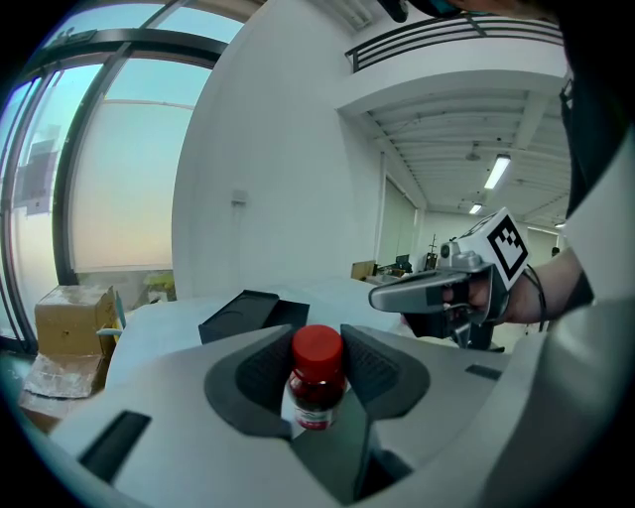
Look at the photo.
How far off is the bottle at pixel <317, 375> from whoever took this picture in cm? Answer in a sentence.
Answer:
Looking through the camera, the bottle at pixel <317, 375> is about 7.6 centimetres away.
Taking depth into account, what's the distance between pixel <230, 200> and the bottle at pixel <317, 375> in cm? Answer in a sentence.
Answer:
From pixel <230, 200> to the bottle at pixel <317, 375> it is 94.0 centimetres.
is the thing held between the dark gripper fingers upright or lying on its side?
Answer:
upright
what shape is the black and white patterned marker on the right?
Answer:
it's a square, seen tilted at an angle.
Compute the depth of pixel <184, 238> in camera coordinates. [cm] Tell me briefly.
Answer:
Pixel <184, 238> appears at a camera distance of 62.2 centimetres.
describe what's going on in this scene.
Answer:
a gripper with dark fingers is holding a small bottle with a red cap near a white table. on the right, someone's arm is by another handheld device with a black and white marker on it. behind them is a bright white room with tall windows on the left, cardboard on the floor and a railed balcony above.
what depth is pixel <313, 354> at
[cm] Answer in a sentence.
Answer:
The distance between the camera and pixel <313, 354> comes out to 8.1 centimetres.
